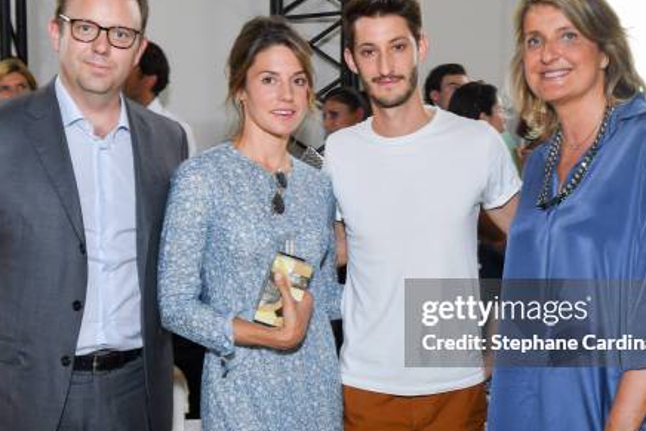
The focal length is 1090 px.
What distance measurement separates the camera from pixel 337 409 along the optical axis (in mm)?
2493

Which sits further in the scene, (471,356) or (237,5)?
(237,5)

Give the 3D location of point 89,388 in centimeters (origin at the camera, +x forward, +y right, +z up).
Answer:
(234, -50, -37)

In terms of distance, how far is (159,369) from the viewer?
8.12 feet

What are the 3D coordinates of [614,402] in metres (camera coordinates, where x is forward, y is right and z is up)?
(2.14, 0.57, -0.37)

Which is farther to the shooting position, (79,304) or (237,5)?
(237,5)

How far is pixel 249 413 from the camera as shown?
234 centimetres

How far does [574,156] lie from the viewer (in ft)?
7.50

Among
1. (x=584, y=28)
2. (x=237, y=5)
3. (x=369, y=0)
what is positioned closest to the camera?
(x=584, y=28)

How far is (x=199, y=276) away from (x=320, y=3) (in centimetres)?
584

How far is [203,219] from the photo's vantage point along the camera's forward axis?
2.31 meters

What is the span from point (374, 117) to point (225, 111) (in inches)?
195

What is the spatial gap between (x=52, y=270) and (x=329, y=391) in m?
0.67

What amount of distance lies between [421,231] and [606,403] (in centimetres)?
63

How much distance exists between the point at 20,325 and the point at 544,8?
1.29 meters

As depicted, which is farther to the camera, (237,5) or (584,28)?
(237,5)

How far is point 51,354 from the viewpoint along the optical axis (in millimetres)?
2287

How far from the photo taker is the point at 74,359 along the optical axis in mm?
2318

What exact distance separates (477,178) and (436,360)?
0.45m

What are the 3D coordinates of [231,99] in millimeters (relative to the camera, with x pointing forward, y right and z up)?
(2537, -213, 270)

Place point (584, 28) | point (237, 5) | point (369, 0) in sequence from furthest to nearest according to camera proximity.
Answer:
1. point (237, 5)
2. point (369, 0)
3. point (584, 28)

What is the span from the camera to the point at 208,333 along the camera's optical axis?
2270mm

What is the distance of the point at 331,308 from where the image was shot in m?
2.64
